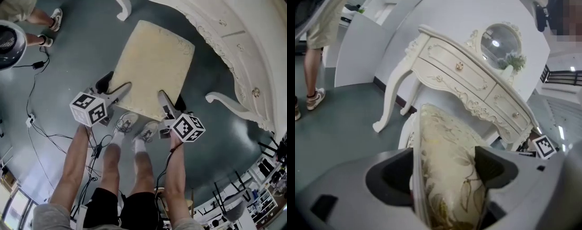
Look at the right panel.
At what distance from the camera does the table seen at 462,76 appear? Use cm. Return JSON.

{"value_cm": 32.7}

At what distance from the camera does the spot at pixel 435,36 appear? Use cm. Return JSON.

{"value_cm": 26.5}

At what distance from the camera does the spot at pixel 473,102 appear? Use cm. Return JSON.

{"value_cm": 36.6}

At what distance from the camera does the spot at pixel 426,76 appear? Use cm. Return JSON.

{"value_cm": 33.9}

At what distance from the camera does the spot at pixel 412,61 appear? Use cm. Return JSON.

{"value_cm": 34.2}

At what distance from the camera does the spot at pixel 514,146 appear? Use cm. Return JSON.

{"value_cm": 40.9}

